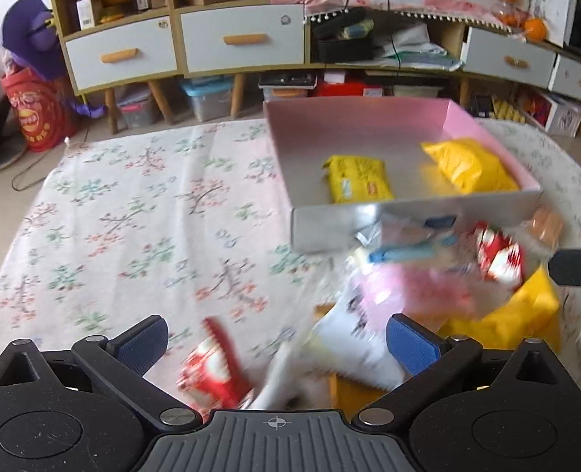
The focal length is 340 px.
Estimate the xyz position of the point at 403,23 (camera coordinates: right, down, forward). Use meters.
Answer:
(0.385, -0.715, 0.938)

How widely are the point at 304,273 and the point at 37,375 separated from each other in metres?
0.208

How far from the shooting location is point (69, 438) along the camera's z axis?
4.5cm

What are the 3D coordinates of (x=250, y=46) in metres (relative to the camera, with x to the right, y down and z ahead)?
(-0.113, -0.560, 0.889)

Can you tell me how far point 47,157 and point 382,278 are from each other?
1.273 meters

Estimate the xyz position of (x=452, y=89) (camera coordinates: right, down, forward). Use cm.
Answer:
(64.6, -57.9, 114.7)

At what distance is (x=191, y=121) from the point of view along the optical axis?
1083mm

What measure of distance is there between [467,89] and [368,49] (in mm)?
443

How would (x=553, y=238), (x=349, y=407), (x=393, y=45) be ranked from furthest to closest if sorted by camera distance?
(x=393, y=45), (x=553, y=238), (x=349, y=407)

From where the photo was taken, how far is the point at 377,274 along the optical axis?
7.49 inches

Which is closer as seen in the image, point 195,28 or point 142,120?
point 195,28

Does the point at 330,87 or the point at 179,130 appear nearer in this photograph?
the point at 179,130

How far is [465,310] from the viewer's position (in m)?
0.193

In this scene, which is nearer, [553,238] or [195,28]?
[553,238]

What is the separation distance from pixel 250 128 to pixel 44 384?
1.284 feet

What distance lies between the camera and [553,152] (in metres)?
0.405

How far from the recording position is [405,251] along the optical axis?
22.6 centimetres

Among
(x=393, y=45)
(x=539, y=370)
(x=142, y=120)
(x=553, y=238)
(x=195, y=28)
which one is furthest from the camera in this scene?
(x=142, y=120)

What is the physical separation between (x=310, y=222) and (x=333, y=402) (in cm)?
12.3

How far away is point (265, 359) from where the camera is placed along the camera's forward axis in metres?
0.207

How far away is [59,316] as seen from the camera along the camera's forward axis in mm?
221

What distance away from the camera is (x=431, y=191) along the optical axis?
1.048 feet

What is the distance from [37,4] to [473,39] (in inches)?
57.65
